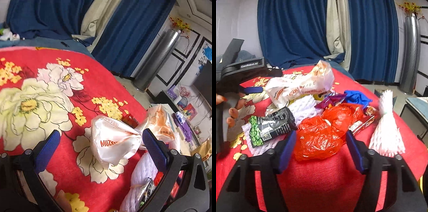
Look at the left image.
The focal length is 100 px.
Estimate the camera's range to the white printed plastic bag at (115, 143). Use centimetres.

11.8

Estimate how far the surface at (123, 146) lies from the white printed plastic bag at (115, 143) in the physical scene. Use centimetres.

1.1

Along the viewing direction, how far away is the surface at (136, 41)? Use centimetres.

163.4

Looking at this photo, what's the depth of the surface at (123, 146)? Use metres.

0.117

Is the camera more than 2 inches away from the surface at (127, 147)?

yes

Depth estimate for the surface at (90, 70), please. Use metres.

0.361

